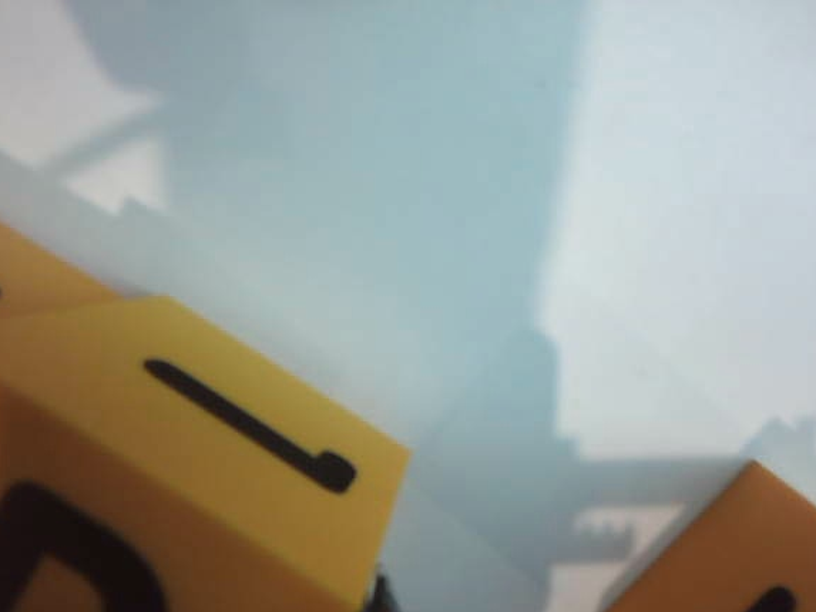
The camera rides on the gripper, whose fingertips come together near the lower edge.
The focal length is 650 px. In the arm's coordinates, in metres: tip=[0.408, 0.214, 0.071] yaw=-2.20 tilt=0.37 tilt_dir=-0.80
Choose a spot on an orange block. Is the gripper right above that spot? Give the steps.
Orange block: pixel (759, 597)
Where the gripper would land: (375, 488)
Gap right in the picture ≈ 0.068 m
Gap up in the picture ≈ -0.011 m
Picture right, in the arm's axes = (cos(yaw), sin(yaw)) = (cos(-2.20), sin(-2.20)) = (-0.589, -0.808)
Picture up, in the arm's axes = (-sin(yaw), cos(yaw)) = (0.808, -0.589)
Move = gap right × picture right + gap up × picture up = 0.068 × (-0.589, -0.808) + (-0.011) × (0.808, -0.589) = (-0.049, -0.048) m
New position = tip + move = (0.408, 0.214) + (-0.049, -0.048) = (0.359, 0.166) m
Distance to move = √((-0.049)² + (-0.048)²) = 0.069 m
Lined up (within 0.02 m)? 0.069 ≥ 0.02, so no
